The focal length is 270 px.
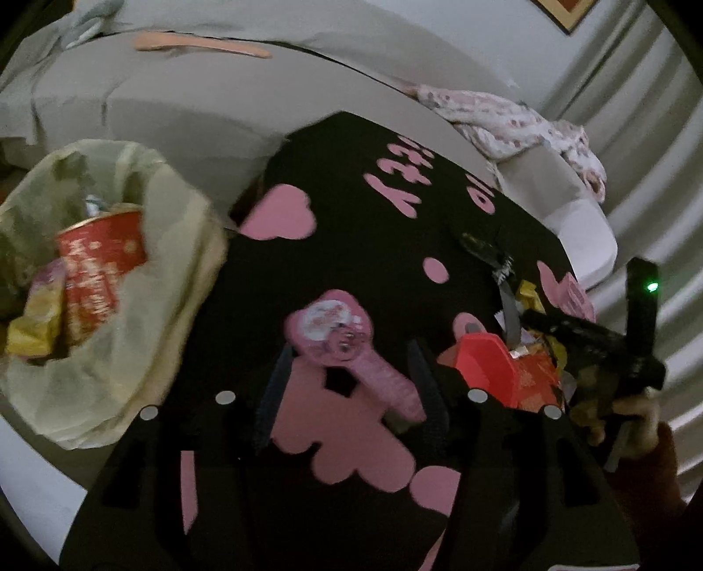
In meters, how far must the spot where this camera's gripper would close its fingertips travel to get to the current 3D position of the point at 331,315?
0.034

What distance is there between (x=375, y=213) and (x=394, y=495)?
235 mm

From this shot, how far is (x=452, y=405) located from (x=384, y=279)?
14.5 centimetres

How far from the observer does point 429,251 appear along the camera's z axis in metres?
0.253

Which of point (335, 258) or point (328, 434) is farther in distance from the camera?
point (335, 258)

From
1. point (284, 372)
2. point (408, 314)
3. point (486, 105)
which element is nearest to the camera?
point (284, 372)

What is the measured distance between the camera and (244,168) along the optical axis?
0.443m

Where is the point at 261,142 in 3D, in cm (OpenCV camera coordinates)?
(-15.1, -23.6, 40.4)

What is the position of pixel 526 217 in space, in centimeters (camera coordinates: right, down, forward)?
(34.8, -12.3, 43.6)

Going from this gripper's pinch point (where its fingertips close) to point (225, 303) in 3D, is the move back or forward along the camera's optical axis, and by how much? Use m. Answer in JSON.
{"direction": "forward", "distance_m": 0.025}

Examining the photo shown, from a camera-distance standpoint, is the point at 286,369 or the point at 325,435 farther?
the point at 325,435

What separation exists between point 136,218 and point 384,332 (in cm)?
19.1

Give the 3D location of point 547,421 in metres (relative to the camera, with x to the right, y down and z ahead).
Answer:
(0.059, 0.042, 0.056)

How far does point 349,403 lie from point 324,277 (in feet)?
0.294

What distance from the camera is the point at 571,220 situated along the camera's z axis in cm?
45.3

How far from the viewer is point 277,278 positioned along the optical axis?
0.589 ft

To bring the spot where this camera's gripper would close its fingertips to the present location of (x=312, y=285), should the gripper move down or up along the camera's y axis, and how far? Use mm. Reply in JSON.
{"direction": "up", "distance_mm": 31}

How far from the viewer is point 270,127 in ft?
1.273

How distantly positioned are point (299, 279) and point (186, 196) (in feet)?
0.333

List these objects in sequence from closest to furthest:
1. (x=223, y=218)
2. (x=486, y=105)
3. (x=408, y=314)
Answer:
1. (x=408, y=314)
2. (x=223, y=218)
3. (x=486, y=105)

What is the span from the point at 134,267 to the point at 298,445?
14.7 cm

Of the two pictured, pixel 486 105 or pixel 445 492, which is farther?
pixel 486 105

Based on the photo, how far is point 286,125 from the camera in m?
0.396

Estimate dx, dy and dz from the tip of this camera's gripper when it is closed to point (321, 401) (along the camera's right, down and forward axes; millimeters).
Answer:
(-15, 36, 15)

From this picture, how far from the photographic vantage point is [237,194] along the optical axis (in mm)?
487

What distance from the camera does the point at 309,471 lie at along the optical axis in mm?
119

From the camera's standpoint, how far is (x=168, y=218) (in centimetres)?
14.3
